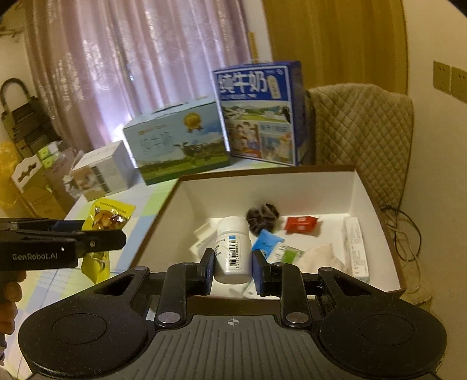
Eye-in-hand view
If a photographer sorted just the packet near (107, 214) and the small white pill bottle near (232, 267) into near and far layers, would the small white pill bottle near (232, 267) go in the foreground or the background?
the foreground
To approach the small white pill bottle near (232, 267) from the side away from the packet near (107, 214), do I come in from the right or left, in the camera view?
right
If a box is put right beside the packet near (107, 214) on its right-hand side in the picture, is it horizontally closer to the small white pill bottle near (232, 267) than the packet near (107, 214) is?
yes
